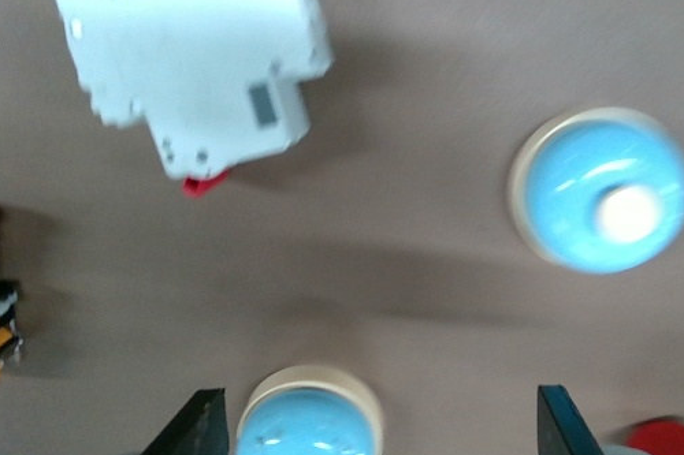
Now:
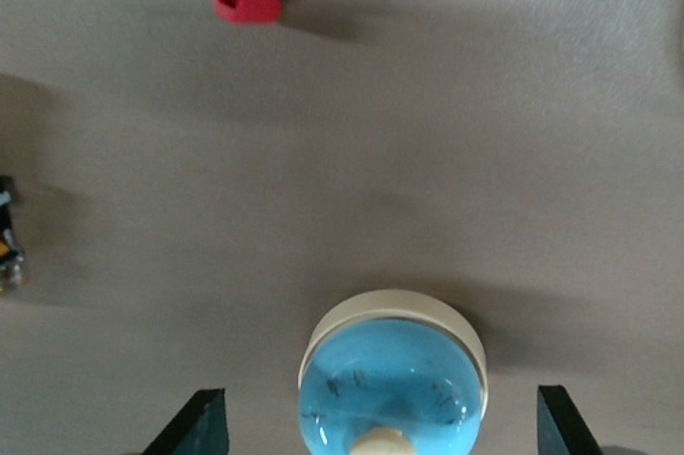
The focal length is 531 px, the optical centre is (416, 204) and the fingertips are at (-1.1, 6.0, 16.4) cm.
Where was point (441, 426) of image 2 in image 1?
out of view
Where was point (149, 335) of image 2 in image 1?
[121, 399]
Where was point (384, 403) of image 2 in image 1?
[297, 453]
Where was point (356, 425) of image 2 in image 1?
out of view
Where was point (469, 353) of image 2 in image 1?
[365, 413]
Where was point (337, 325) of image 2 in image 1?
[266, 394]
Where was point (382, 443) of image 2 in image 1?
out of view
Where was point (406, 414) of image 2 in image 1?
out of view
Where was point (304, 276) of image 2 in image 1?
[243, 356]
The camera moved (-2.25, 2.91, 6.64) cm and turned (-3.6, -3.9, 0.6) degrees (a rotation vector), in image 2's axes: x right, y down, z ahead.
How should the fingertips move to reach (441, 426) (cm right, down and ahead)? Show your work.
Match in image 1: out of view, so can't triangulate
Depth ≈ 15.2 cm
Right of the camera = (x - centre x) × depth / focal length = (441 - 416) × 15.2 / 531 = 0.7 cm
Down from the camera = (y - centre y) × depth / focal length = (426 - 204) × 15.2 / 531 = 6.4 cm
From the fingertips = (right, down, depth) - fingertips = (0.7, 6.4, 15.2) - (-1.1, 6.0, 16.4) = (1.8, 0.4, -1.2) cm
Between the fingers? yes
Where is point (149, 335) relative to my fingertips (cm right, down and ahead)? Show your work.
Match in image 1: (121, 399)
Lens distortion: small, but the point shifts too little to triangulate reliably
Depth ≈ 18.6 cm
Right of the camera = (x - centre x) × depth / focal length = (149 - 416) × 18.6 / 531 = -9.4 cm
Down from the camera = (y - centre y) × depth / focal length = (335 - 204) × 18.6 / 531 = 4.6 cm
From the fingertips = (right, down, depth) - fingertips = (-9.4, 4.6, 18.6) - (-1.1, 6.0, 16.4) = (-8.3, -1.4, 2.2) cm
Between the fingers? no
